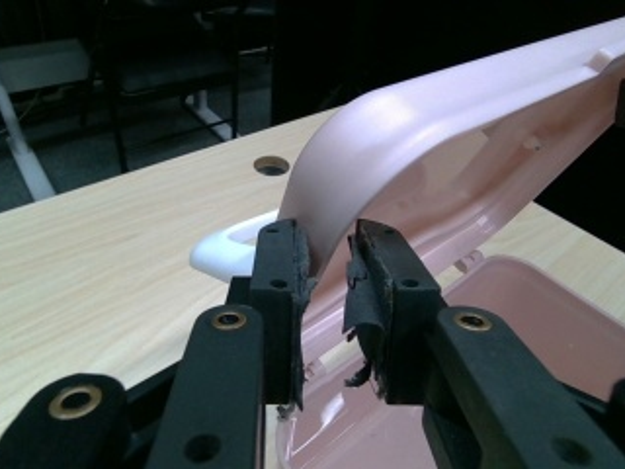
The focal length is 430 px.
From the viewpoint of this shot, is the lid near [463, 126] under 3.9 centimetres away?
No
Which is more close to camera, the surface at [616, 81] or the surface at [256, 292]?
The surface at [256, 292]
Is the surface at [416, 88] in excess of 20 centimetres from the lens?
No
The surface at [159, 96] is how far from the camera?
126.1 centimetres
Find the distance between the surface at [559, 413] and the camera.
4.9 centimetres
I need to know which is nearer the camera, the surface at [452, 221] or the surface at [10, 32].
The surface at [452, 221]
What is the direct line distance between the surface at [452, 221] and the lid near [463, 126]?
20.4 centimetres
